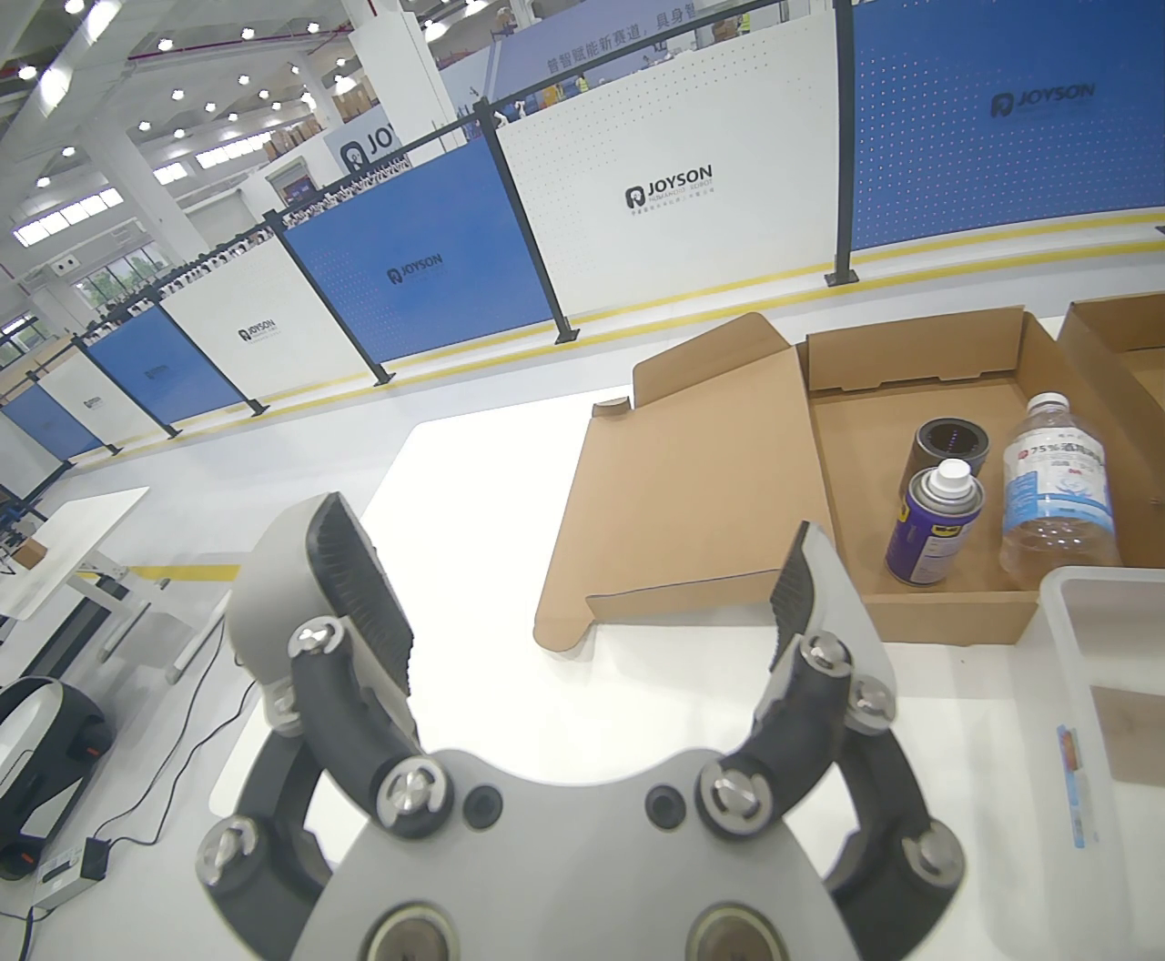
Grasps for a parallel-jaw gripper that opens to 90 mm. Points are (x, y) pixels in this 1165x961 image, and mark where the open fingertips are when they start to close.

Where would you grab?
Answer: [[887, 488], [1000, 518]]

